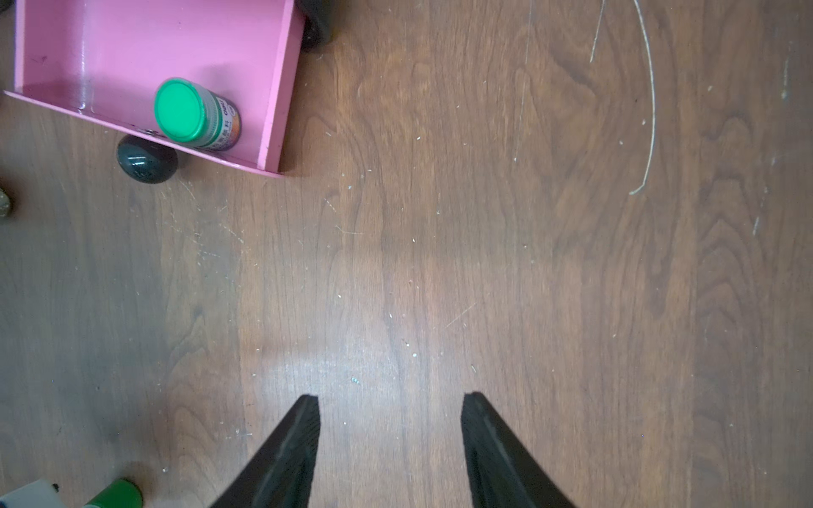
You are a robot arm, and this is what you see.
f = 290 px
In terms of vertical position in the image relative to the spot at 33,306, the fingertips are further down.
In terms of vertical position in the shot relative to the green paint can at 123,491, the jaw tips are further up.
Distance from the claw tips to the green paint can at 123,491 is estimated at 276 mm.
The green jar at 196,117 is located 180 mm from the end effector's fingertips.
